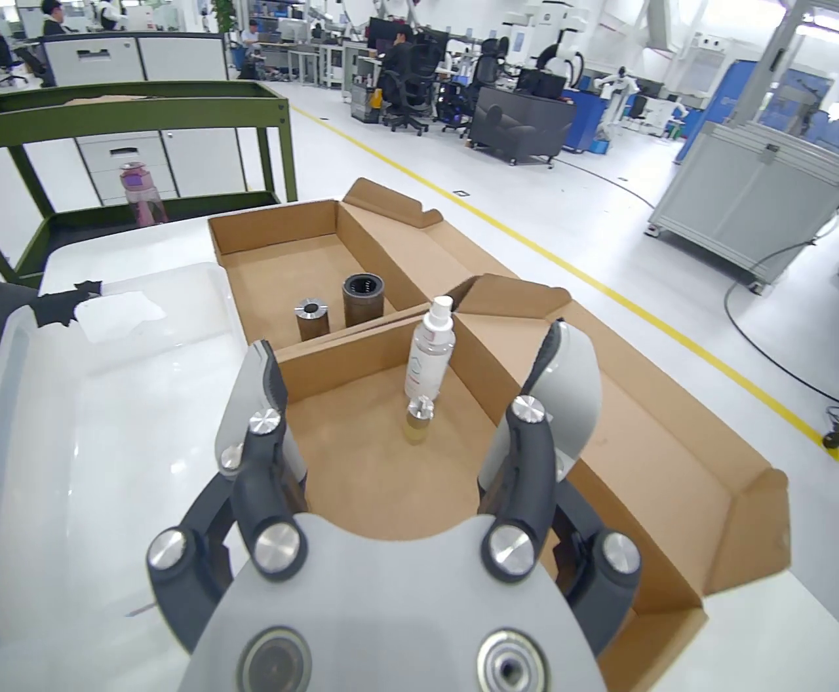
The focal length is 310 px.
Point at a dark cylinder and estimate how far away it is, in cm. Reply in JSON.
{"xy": [362, 289], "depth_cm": 40.4}
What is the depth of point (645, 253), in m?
2.22
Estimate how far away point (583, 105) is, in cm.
393.1
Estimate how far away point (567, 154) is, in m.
4.45
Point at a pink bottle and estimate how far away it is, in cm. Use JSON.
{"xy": [141, 193], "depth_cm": 73.6}
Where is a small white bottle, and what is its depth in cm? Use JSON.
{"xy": [432, 345], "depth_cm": 28.8}
